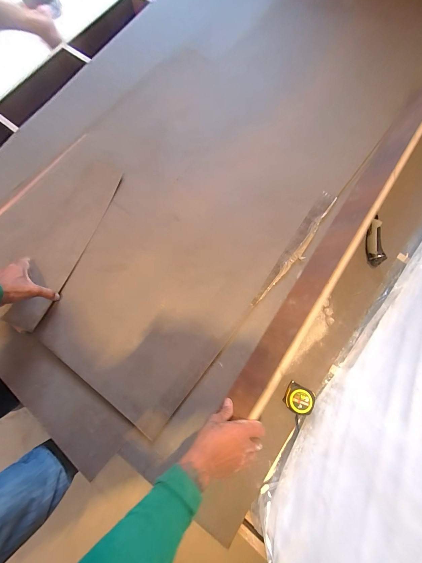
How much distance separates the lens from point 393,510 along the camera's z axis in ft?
0.794

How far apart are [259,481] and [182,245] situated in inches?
23.99

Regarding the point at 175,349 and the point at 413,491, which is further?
the point at 175,349

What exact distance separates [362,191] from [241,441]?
0.656 metres

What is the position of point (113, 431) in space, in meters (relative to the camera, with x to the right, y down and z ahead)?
(-0.221, 0.348, 0.500)

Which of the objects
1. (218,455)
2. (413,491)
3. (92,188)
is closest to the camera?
(413,491)

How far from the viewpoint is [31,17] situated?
3.647 feet

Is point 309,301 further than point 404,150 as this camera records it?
No

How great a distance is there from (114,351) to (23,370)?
223 mm

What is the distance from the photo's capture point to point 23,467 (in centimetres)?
44.8

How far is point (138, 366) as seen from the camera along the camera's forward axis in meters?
0.547

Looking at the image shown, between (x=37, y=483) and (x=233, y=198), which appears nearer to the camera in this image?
(x=37, y=483)

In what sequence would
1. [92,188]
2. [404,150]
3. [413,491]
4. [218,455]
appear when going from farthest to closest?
[92,188] > [404,150] > [218,455] > [413,491]

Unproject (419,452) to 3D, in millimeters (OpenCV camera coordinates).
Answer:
(287, 234, 261)

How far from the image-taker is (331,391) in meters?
0.477

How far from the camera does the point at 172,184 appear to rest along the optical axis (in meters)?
0.717

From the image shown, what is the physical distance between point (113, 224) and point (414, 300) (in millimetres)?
780

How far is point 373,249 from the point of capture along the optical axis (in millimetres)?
561

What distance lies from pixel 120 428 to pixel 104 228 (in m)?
0.524

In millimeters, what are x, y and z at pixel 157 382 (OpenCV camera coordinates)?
(-128, 248, 533)

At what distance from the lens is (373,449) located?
0.318m

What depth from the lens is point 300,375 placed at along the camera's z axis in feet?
1.697

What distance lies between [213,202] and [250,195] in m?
0.117
